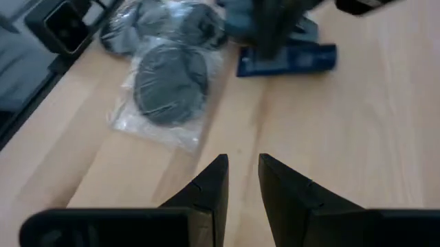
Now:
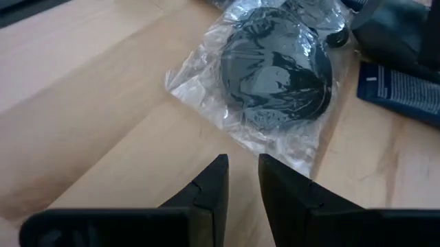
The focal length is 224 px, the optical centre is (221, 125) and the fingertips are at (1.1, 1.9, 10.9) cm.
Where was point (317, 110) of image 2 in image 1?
[202, 98]
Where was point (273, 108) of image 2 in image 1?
[172, 111]
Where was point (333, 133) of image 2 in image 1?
[217, 109]
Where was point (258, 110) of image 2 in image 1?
[163, 116]
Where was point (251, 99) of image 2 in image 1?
[157, 111]
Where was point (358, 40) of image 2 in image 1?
[233, 36]
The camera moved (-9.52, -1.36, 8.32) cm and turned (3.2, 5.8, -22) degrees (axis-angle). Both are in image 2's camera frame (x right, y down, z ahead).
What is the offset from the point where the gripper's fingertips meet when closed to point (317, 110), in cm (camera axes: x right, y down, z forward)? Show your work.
In image 1: (202, 98)
Lens distortion: small
With the camera's turn undone = (202, 98) rotated by (-3.2, -5.8, 22) degrees = (189, 101)
Parallax in x = 189 − 317 = -128 px
Pixels from centre = 189 − 221 = -32 px
Depth = (focal length × move right − pixels from centre × move ahead) ÷ parallax = (224 × (-9.52) − (-32) × 8.32) ÷ (-128) = (-2132.48 − (-266.24)) ÷ (-128) = -1866.24 ÷ (-128) = 14.6 cm
Right of the camera = (x − centre x) × depth ÷ focal length = (317 − 221) × 14.6 ÷ 224 = 6.3 cm
Down from the camera = (y − centre y) × depth ÷ focal length = (110 − 125) × 14.6 ÷ 224 = -1.0 cm
From the fingertips = (right, down, depth) − fingertips = (6.3, -1.0, 14.6) − (1.1, 1.9, 10.9) = (5.2, -2.9, 3.7) cm
Between the fingers? no
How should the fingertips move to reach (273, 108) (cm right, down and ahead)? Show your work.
In image 1: (172, 111)
Lens distortion: small
With the camera's turn undone = (172, 111) rotated by (-3.2, -5.8, 22) degrees = (155, 101)
Parallax in x = 155 − 273 = -118 px
Pixels from centre = 155 − 221 = -66 px
Depth = (focal length × move right − pixels from centre × move ahead) ÷ parallax = (224 × (-9.52) − (-66) × 8.32) ÷ (-118) = (-2132.48 − (-549.12)) ÷ (-118) = -1583.36 ÷ (-118) = 13.4 cm
Right of the camera = (x − centre x) × depth ÷ focal length = (273 − 221) × 13.4 ÷ 224 = 3.1 cm
Down from the camera = (y − centre y) × depth ÷ focal length = (108 − 125) × 13.4 ÷ 224 = -1.0 cm
From the fingertips = (right, down, depth) − fingertips = (3.1, -1.0, 13.4) − (1.1, 1.9, 10.9) = (2.0, -2.9, 2.5) cm
Between the fingers? no
